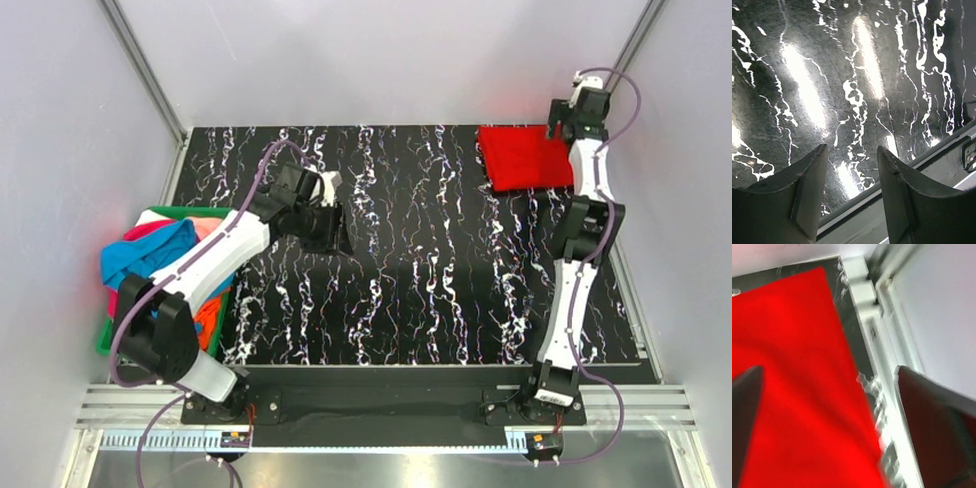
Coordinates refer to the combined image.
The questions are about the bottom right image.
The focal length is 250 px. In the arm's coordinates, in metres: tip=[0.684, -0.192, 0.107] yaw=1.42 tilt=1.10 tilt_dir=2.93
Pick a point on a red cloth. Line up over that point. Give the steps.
Red cloth: at (754, 338)
Spot straight below the gripper: (820, 380)
Offset right in the image ≈ -0.059 m
Offset up in the image ≈ 0.037 m
Image right, in the arm's axes = (cos(yaw), sin(yaw)) = (cos(1.42), sin(1.42)) = (0.150, 0.989)
Image up, in the arm's axes = (-sin(yaw), cos(yaw)) = (-0.989, 0.150)
Move = offset right * image right + offset up * image up = -0.059 * (0.150, 0.989) + 0.037 * (-0.989, 0.150) = (-0.045, -0.053) m
Target = tip + move = (0.684, -0.192) + (-0.045, -0.053) = (0.639, -0.245) m
Length of the move = sqrt((-0.045)^2 + (-0.053)^2) = 0.070 m
Lined up before the move (within 0.02 m)? 0.070 >= 0.02, so no
